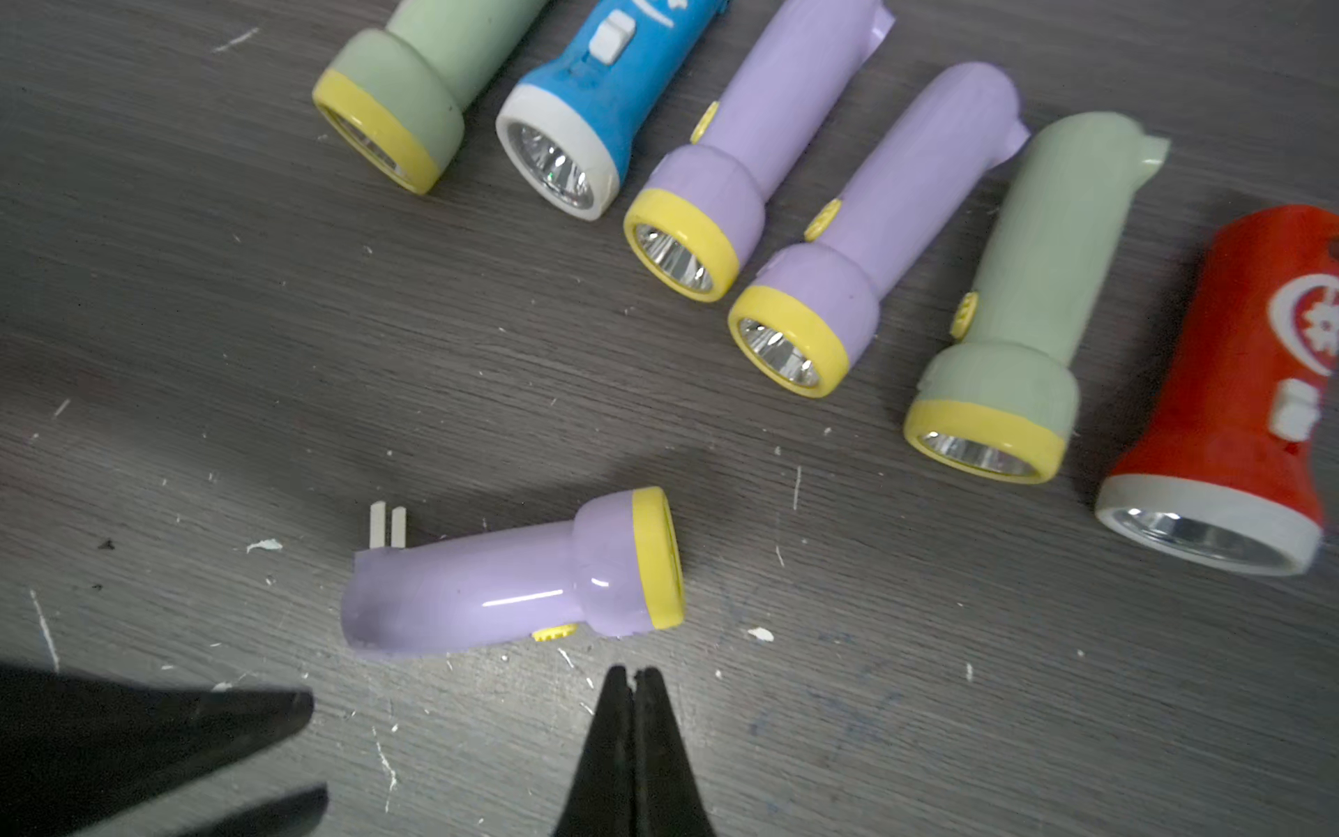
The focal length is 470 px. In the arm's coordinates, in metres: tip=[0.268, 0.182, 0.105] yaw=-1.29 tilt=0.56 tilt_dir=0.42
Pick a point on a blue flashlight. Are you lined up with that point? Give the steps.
Blue flashlight: at (579, 106)
Where the gripper would land: (661, 612)
Gap right in the picture ≈ -0.028 m
Gap up in the picture ≈ 0.151 m
Picture right, in the arm's axes = (cos(yaw), sin(yaw)) = (cos(-1.29), sin(-1.29)) = (0.277, -0.961)
Picture up, in the arm's axes = (-sin(yaw), cos(yaw)) = (0.961, 0.277)
Move = gap right × picture right + gap up × picture up = -0.028 × (0.277, -0.961) + 0.151 × (0.961, 0.277) = (0.137, 0.069) m
Goal = tip + move = (0.268, 0.182) + (0.137, 0.069) = (0.405, 0.251) m
Length of the move = √(0.137² + 0.069²) = 0.153 m
Lined up (within 0.02 m)? 0.153 ≥ 0.02, so no
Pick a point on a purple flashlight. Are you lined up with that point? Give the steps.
Purple flashlight: at (806, 312)
Where the gripper would land: (661, 612)
Gap right in the picture ≈ 0.044 m
Gap up in the picture ≈ 0.087 m
Picture right, in the arm's axes = (cos(yaw), sin(yaw)) = (cos(-1.29), sin(-1.29)) = (0.277, -0.961)
Picture up, in the arm's axes = (-sin(yaw), cos(yaw)) = (0.961, 0.277)
Move = gap right × picture right + gap up × picture up = 0.044 × (0.277, -0.961) + 0.087 × (0.961, 0.277) = (0.096, -0.018) m
Goal = tip + move = (0.268, 0.182) + (0.096, -0.018) = (0.364, 0.164) m
Length of the move = √(0.096² + (-0.018)²) = 0.098 m
Lined up (within 0.02 m)? 0.098 ≥ 0.02, so no
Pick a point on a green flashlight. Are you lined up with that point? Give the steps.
Green flashlight: at (997, 399)
Where the gripper would land: (661, 612)
Gap right in the picture ≈ 0.102 m
Gap up in the picture ≈ 0.062 m
Picture right, in the arm's axes = (cos(yaw), sin(yaw)) = (cos(-1.29), sin(-1.29)) = (0.277, -0.961)
Picture up, in the arm's axes = (-sin(yaw), cos(yaw)) = (0.961, 0.277)
Move = gap right × picture right + gap up × picture up = 0.102 × (0.277, -0.961) + 0.062 × (0.961, 0.277) = (0.088, -0.081) m
Goal = tip + move = (0.268, 0.182) + (0.088, -0.081) = (0.356, 0.101) m
Length of the move = √(0.088² + (-0.081)²) = 0.120 m
Lined up (within 0.02 m)? 0.120 ≥ 0.02, so no
